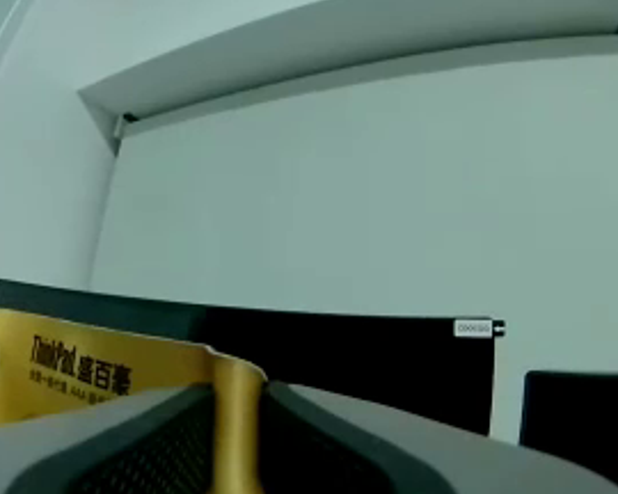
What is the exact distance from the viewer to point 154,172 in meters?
0.79

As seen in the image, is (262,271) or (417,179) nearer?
(417,179)

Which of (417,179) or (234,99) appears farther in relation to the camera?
(234,99)

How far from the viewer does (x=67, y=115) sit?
2.426ft

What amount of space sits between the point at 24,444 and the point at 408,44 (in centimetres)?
79.0

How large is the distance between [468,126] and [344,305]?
378 millimetres

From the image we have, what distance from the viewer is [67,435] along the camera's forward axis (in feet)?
0.21

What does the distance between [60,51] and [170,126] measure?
38.9cm

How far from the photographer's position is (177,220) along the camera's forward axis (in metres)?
0.73

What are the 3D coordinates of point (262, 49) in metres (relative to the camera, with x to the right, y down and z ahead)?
(-0.089, -0.423, 0.668)

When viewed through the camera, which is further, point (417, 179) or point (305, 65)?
point (305, 65)

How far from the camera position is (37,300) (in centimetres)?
35.1

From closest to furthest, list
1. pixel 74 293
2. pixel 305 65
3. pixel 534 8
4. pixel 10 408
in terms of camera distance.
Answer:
pixel 10 408
pixel 74 293
pixel 534 8
pixel 305 65

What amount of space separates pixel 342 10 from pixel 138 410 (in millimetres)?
704

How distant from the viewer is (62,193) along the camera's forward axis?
738mm

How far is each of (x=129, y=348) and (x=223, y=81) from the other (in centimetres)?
78.1

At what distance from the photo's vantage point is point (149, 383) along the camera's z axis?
4.80 inches

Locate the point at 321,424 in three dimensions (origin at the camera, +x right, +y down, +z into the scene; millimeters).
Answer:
(4, 46, 87)

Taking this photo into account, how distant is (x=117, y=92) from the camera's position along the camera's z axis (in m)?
0.78

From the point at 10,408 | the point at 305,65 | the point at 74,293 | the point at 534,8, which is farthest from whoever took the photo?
the point at 305,65

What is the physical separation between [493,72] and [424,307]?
452 mm

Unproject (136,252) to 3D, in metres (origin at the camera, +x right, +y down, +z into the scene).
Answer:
(-0.405, 0.018, 0.752)

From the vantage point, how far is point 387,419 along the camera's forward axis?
3.67 inches
